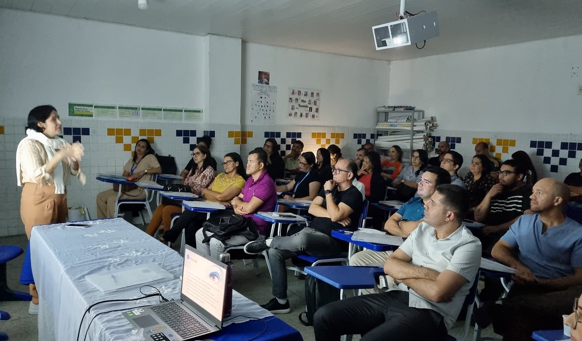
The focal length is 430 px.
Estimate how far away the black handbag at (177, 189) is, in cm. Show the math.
Edges: (164, 190), (191, 190)
Real size ≈ 30.7 cm
Size in pixels = 191 - 164 = 27 px
Depth = focal length × real size / size in pixels = 430 × 30.7 / 27 = 488.9 cm
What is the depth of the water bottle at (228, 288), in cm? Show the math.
Edges: (225, 252), (229, 315)
Real size ≈ 22.7 cm
Size in pixels = √((229 - 225)² + (315 - 252)²) = 63 px
Depth = focal length × real size / size in pixels = 430 × 22.7 / 63 = 154.9 cm
